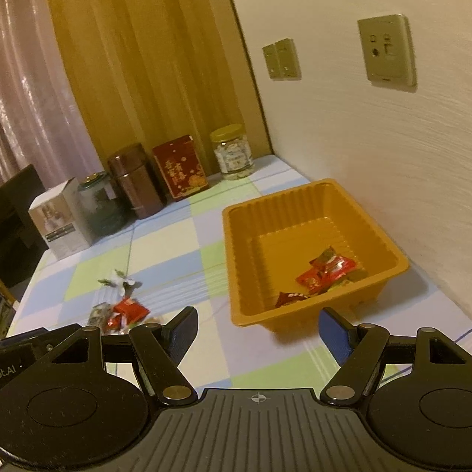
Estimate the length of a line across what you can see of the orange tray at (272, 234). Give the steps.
Real size ≈ 21.2 cm
Edge pixels: (228, 275), (381, 228)
Size in the image = √((381 - 228)² + (275 - 228)²) = 160 px
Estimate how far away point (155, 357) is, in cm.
7.2
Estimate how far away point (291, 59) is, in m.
0.454
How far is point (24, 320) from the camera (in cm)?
49.3
